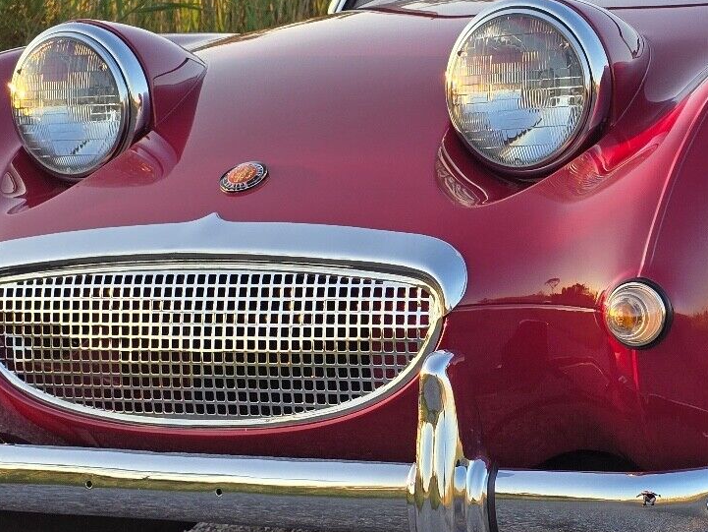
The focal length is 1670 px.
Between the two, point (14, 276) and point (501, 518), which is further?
point (14, 276)

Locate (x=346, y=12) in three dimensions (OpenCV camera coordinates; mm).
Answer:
(-15, -501, 3319)

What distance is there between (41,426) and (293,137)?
57cm

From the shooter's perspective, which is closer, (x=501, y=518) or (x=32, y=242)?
(x=501, y=518)

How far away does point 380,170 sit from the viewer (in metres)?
2.35

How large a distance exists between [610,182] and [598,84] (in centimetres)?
15

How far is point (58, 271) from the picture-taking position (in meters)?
2.43

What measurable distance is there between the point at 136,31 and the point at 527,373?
1.01 metres

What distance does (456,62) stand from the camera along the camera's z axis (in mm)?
2348

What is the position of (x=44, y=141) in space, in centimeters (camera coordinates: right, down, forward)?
(-49, -20, 266)

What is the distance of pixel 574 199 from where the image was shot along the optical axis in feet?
7.20

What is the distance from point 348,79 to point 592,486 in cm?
87

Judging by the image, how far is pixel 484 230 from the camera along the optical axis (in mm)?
2211

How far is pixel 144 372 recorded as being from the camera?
7.75 ft

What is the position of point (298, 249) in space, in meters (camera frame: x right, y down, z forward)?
(-0.07, -0.02, 2.25)

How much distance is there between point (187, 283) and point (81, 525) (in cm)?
85

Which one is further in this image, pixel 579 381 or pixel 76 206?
pixel 76 206

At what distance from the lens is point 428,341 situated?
7.17 feet

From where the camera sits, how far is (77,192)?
2.57m

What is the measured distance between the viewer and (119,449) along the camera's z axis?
2.35 metres

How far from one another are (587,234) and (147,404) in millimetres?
684
